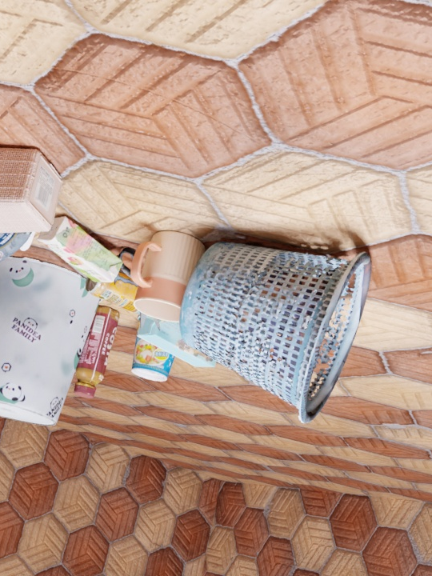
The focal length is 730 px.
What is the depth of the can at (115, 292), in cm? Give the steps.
Edges: (86, 286), (136, 286)
Physical size ≈ 8.2 cm
Size in pixels = 136 − 86 = 50 px
Depth = focal length × physical size ÷ size in pixels = 730 × 8.2 ÷ 50 = 119.7 cm
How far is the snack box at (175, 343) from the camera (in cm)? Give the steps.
Edges: (139, 324), (215, 362)
Physical size ≈ 15.4 cm
Size in pixels = √((215 − 139)² + (362 − 324)²) = 85 px
Depth = focal length × physical size ÷ size in pixels = 730 × 15.4 ÷ 85 = 132.3 cm
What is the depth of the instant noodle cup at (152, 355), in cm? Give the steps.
Edges: (133, 354), (171, 367)
Physical size ≈ 7.7 cm
Size in pixels = √((171 − 133)² + (367 − 354)²) = 40 px
Depth = focal length × physical size ÷ size in pixels = 730 × 7.7 ÷ 40 = 140.5 cm
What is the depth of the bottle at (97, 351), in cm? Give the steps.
Edges: (108, 307), (83, 397)
Physical size ≈ 18.1 cm
Size in pixels = √((108 − 83)² + (397 − 307)²) = 93 px
Depth = focal length × physical size ÷ size in pixels = 730 × 18.1 ÷ 93 = 142.1 cm
